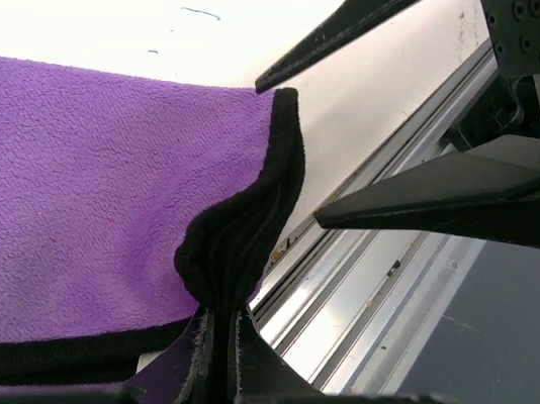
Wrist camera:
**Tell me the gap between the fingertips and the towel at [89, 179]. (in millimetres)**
The Euclidean distance from the gripper fingertips to the towel at [89, 179] is 84 millimetres.

